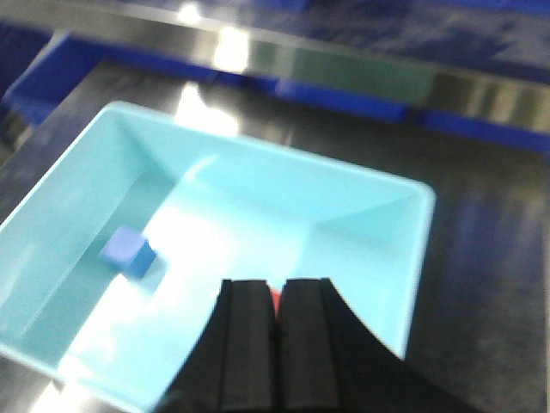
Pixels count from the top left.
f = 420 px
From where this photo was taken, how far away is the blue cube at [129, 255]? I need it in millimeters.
389 mm
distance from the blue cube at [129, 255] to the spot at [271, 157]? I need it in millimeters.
158 mm
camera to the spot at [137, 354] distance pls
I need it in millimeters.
371 mm
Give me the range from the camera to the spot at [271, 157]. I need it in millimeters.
388 mm
